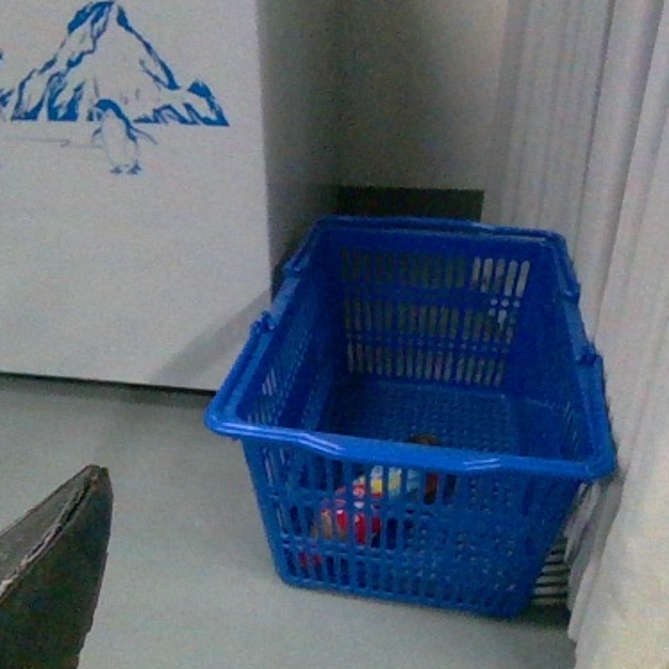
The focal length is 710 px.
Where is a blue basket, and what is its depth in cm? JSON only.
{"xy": [414, 334], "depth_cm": 95.6}
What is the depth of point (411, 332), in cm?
95.5
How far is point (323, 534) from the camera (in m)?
0.69
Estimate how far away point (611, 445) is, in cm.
55.7
